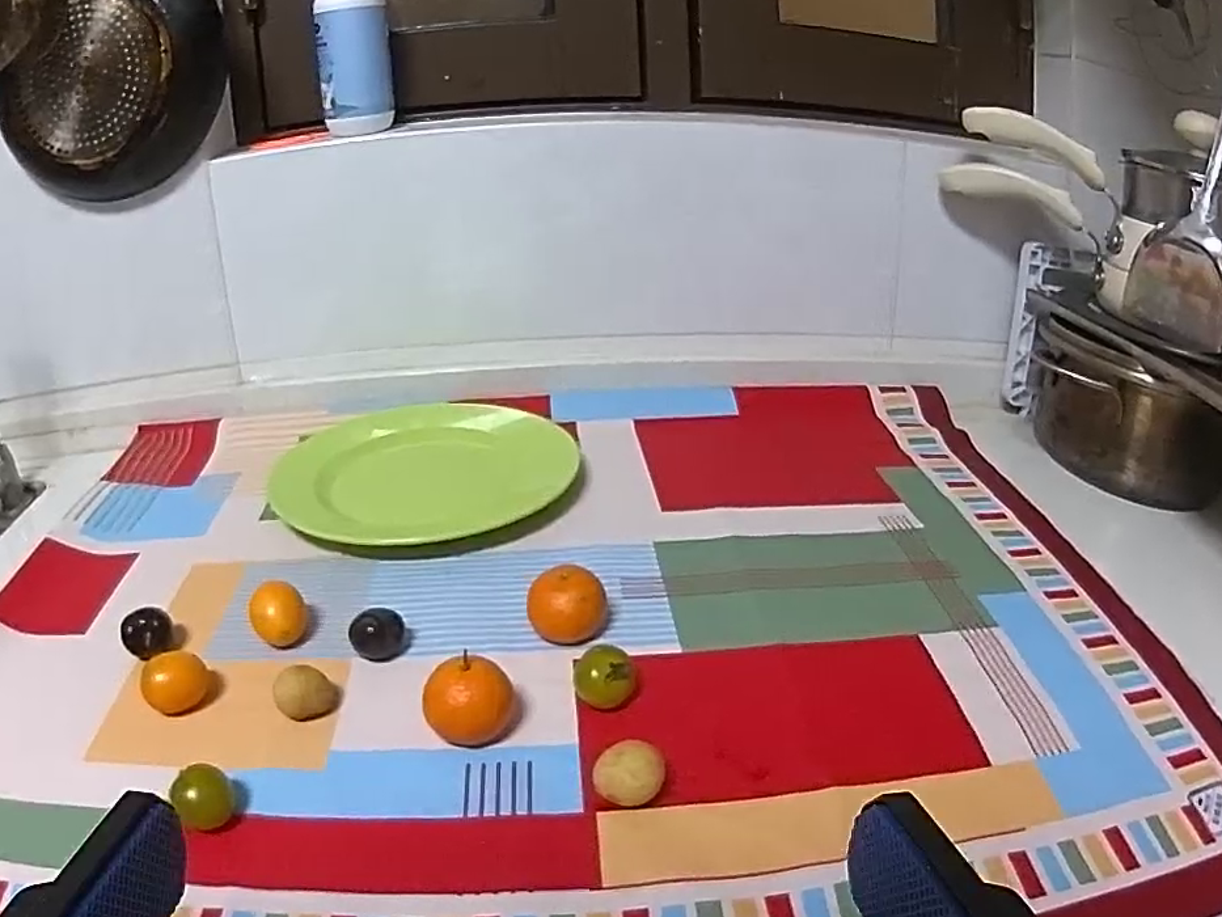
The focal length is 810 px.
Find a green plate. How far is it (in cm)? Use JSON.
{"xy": [425, 469], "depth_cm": 59.4}
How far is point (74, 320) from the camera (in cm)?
65.1
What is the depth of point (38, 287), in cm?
63.2
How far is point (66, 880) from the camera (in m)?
0.079
